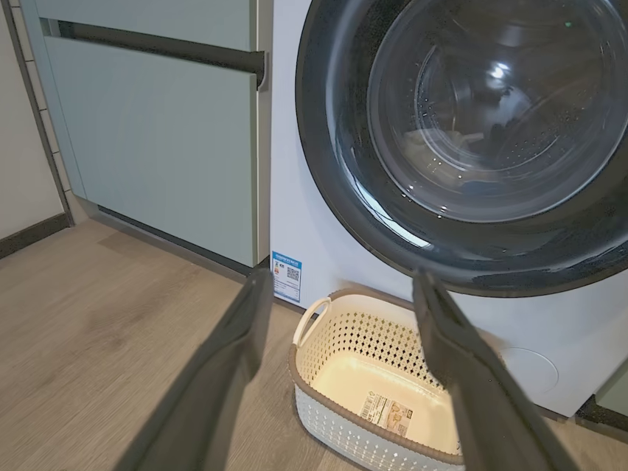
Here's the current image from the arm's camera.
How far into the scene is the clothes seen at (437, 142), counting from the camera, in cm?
46.8 centimeters.
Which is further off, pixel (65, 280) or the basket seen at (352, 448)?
Pixel (65, 280).
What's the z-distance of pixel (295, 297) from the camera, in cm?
73.7 centimeters.
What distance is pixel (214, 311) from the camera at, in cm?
77.3 centimeters.
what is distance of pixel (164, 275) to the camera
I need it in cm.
85.9 centimeters.
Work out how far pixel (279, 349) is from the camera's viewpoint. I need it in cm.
69.1 centimeters.
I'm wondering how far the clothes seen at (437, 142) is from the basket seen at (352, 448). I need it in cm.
41.9 centimeters.
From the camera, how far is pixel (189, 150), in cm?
66.0 centimeters.
